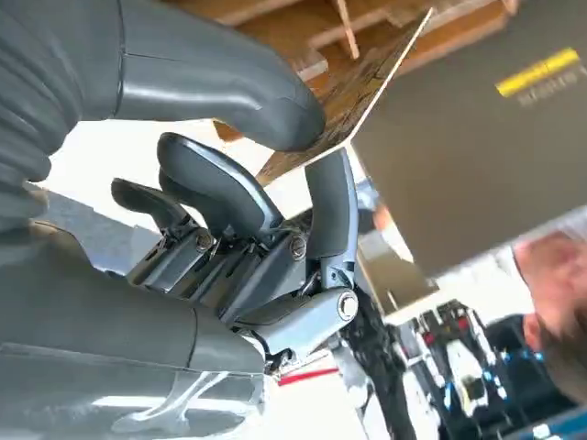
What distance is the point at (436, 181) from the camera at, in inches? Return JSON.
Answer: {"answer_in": 13.2}
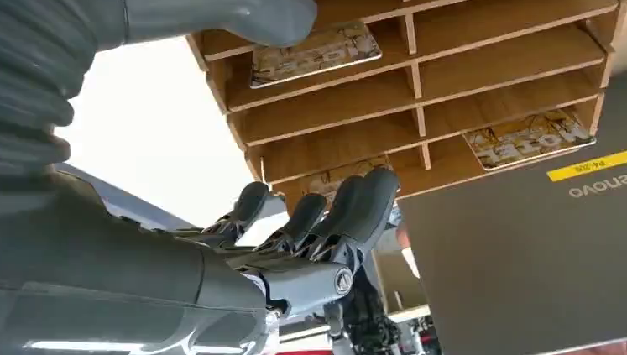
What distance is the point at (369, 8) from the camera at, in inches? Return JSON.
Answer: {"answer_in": 6.7}
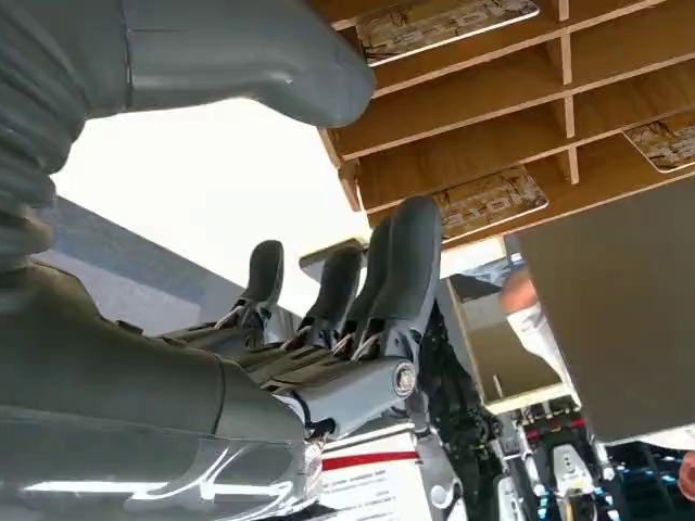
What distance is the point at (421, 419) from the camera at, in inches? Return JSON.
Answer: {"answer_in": 73.4}
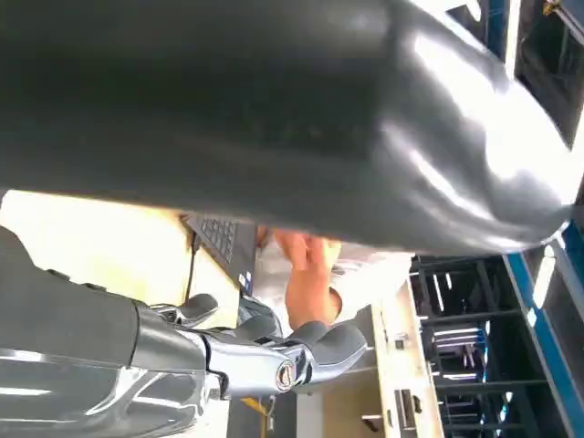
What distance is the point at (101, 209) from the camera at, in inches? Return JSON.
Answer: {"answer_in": 17.3}
